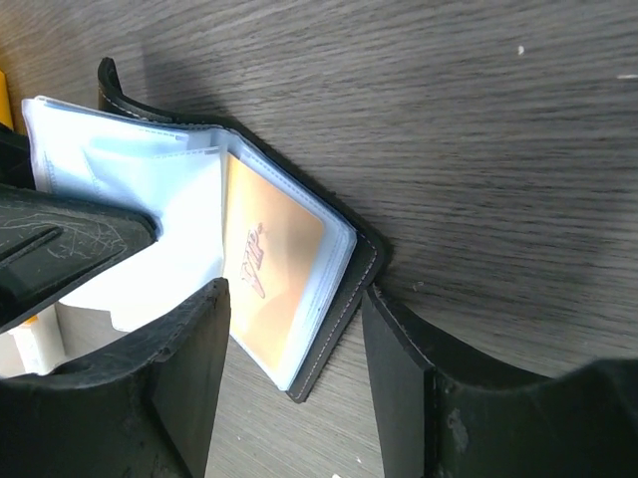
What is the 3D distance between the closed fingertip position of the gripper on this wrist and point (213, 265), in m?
0.06

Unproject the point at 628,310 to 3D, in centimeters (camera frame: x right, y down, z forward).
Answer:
(7.3, 1.7, 10.3)

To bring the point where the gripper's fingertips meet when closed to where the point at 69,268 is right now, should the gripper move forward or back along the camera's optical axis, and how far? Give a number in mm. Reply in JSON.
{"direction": "forward", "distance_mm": 23}

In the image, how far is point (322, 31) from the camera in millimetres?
126

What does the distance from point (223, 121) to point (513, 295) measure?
0.12 metres

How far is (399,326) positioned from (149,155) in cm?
11.1

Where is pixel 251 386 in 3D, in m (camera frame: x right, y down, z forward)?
(-0.037, 0.081, 0.234)

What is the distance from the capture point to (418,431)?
7.5 centimetres

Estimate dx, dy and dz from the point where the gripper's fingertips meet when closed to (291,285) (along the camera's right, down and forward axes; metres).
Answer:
(-0.002, 0.000, 0.016)

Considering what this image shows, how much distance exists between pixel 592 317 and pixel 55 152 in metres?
0.18

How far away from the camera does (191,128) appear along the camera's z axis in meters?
0.16

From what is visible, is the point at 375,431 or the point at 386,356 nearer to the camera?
the point at 386,356

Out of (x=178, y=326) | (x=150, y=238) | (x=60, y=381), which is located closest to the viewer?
(x=60, y=381)

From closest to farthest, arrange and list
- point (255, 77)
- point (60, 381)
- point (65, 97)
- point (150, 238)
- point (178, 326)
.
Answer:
point (60, 381) → point (178, 326) → point (255, 77) → point (150, 238) → point (65, 97)

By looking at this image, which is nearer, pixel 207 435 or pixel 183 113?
pixel 207 435

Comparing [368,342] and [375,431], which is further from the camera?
[375,431]

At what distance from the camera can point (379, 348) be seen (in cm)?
11.2

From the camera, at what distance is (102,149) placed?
0.15 meters

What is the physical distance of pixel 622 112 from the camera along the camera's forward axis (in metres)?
0.09

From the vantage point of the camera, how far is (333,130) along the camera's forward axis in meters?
0.14

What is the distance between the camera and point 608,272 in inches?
4.04

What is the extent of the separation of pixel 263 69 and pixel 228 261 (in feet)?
0.27

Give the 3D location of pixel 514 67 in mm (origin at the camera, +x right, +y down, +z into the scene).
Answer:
(44, -39, 99)

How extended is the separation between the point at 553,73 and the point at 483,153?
0.077ft

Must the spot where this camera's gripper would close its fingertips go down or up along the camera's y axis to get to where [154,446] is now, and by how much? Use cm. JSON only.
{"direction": "down", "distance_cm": 1.8}

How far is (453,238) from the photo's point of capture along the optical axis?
0.409ft

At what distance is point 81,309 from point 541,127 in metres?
0.41
